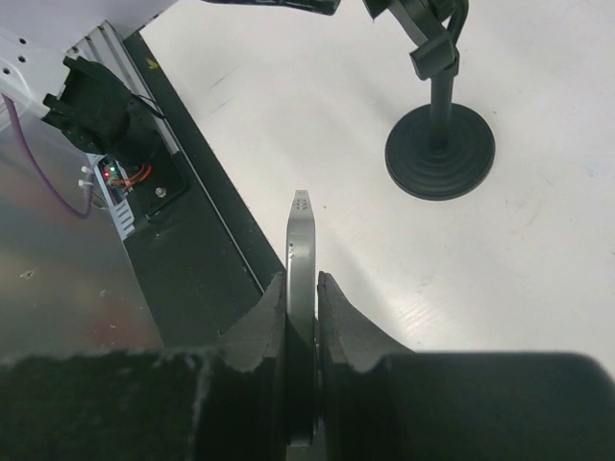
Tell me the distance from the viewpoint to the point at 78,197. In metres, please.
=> About 0.538 metres from the camera.
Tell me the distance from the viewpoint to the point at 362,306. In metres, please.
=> About 0.378 metres from the camera.
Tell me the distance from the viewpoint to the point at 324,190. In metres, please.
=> About 0.430 metres from the camera.
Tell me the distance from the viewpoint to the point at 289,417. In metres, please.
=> About 0.100 metres from the camera.
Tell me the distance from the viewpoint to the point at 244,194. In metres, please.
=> About 0.459 metres from the camera.
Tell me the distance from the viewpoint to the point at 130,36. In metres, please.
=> About 0.636 metres from the camera.
